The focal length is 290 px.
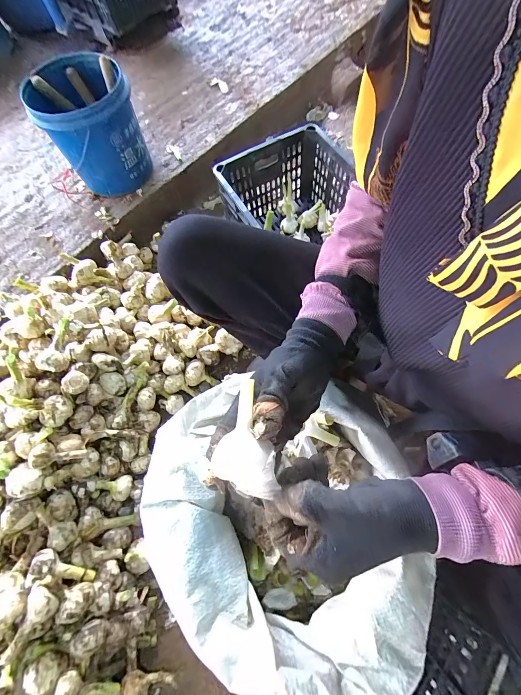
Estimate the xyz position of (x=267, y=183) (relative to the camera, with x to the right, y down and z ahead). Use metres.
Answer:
(0.021, -0.473, 0.850)

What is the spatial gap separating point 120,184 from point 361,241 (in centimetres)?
82.8

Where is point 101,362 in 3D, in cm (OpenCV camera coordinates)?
(-33.6, 3.1, 62.4)

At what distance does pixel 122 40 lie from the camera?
3.376ft

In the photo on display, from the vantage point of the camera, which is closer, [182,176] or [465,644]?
[465,644]

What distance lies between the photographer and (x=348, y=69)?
3.799ft

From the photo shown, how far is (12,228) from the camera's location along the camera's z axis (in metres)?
0.837

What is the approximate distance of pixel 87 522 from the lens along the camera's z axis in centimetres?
57.2

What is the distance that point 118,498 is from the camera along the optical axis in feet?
1.979

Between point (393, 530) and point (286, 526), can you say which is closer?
point (393, 530)

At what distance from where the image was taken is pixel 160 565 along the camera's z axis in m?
0.330

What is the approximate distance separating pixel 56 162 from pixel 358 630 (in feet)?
4.207

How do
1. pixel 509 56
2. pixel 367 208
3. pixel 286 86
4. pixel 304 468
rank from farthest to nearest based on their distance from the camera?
1. pixel 286 86
2. pixel 367 208
3. pixel 304 468
4. pixel 509 56

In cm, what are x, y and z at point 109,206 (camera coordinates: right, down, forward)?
(-44.0, -40.9, 85.8)

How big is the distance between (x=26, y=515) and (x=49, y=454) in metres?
0.108

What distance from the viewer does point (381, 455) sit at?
37.7cm

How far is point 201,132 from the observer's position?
0.978 meters

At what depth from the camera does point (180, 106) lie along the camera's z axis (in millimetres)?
1030

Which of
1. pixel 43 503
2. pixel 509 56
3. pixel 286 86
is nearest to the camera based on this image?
pixel 509 56

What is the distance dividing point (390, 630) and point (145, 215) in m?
1.001

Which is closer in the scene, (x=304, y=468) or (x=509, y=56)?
(x=509, y=56)

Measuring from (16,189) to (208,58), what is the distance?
35.01 inches

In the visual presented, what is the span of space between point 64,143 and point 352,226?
76.0 cm
